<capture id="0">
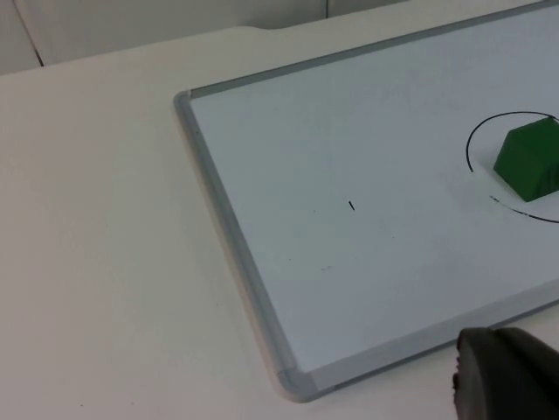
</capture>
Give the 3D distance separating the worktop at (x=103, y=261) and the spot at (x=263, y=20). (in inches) That's roughly 17.2 inches.
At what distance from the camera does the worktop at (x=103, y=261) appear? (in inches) It's roughly 18.8 inches from the lens.
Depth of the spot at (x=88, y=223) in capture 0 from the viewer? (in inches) Somewhere near 20.0 inches.
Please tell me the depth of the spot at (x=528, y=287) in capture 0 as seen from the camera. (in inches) That's 17.4 inches.
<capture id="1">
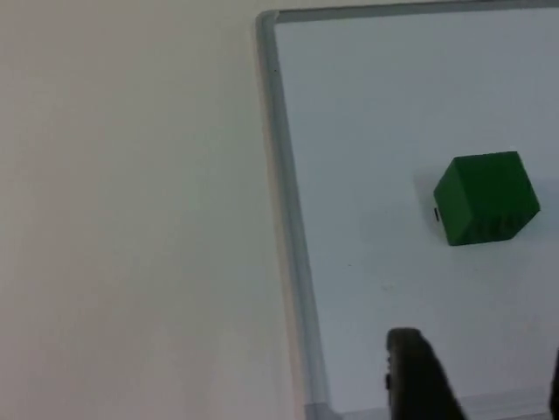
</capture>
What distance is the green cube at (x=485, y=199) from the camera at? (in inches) It's roughly 14.5 inches from the lens.
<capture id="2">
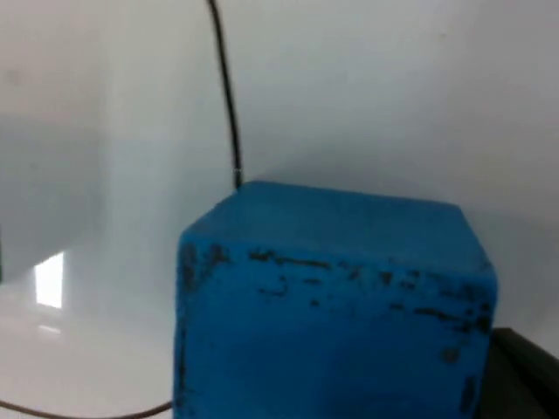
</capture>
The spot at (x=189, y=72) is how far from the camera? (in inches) 5.2 inches or so.
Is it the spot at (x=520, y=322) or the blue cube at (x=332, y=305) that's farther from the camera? Looks like the spot at (x=520, y=322).
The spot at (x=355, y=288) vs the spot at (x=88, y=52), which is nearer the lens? Closer: the spot at (x=355, y=288)
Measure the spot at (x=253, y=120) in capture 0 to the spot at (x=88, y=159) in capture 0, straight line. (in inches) Estimated: 7.1 inches.
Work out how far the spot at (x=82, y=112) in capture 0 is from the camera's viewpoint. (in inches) Depth: 24.4 inches.
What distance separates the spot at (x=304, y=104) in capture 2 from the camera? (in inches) About 5.1 inches.
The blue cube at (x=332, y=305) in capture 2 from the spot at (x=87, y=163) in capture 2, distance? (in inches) The distance is about 3.5 inches.
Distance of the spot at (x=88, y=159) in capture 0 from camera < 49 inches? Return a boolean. True
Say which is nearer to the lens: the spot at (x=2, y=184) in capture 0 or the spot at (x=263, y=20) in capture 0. The spot at (x=2, y=184) in capture 0 is closer to the camera.
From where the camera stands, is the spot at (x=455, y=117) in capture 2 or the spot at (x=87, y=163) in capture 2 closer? Looks like the spot at (x=455, y=117) in capture 2.
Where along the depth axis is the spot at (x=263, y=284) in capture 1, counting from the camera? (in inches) Maybe 15.3 inches.
